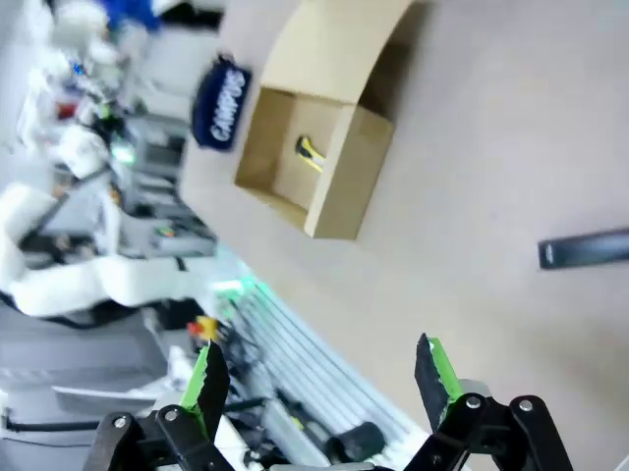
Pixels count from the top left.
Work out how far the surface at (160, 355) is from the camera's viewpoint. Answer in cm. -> 368
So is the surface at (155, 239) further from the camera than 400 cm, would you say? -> Nope
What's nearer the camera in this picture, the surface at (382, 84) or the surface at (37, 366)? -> surface at (382, 84)
